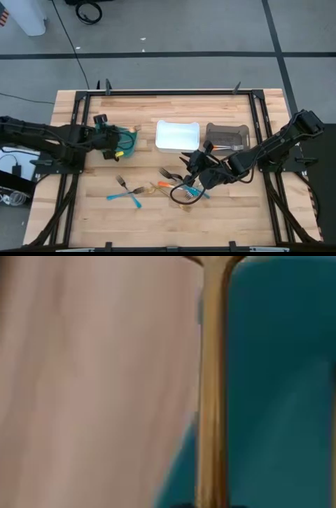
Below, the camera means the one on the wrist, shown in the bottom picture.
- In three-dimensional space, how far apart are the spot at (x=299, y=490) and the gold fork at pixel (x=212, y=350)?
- 143 millimetres
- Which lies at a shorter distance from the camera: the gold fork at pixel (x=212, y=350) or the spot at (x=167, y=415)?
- the gold fork at pixel (x=212, y=350)
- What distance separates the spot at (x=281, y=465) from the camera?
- 229 millimetres
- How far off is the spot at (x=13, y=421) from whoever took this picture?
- 334 millimetres
